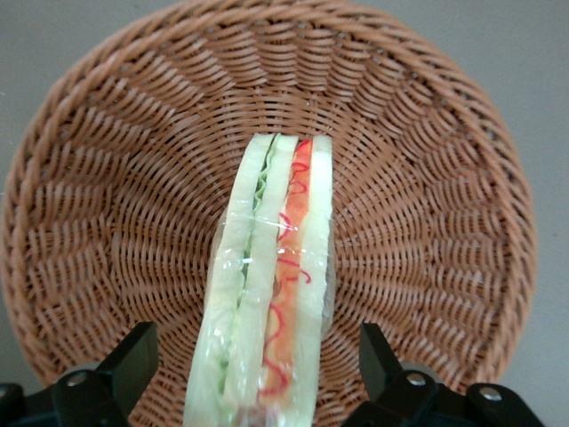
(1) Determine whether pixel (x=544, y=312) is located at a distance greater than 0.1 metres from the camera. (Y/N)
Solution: Y
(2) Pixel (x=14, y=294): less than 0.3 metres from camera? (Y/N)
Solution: Y
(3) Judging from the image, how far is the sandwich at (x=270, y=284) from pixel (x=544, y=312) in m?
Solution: 0.230
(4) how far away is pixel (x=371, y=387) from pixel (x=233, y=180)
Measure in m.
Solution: 0.142
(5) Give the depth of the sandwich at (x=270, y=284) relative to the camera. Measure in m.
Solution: 0.145
